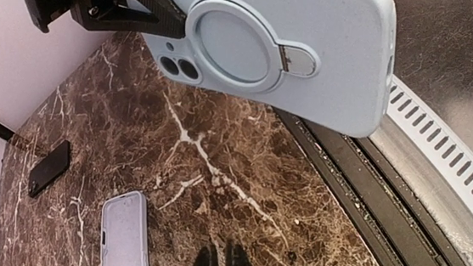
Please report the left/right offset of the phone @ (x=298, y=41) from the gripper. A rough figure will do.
right 0.03 m
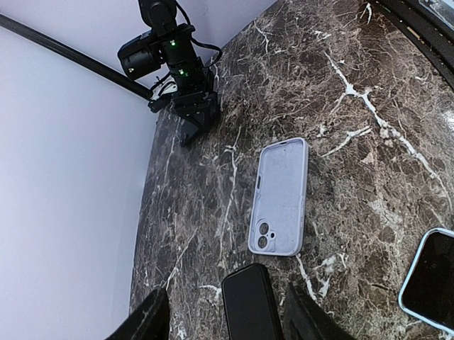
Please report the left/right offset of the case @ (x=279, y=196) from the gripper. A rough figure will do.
right 0.07 m
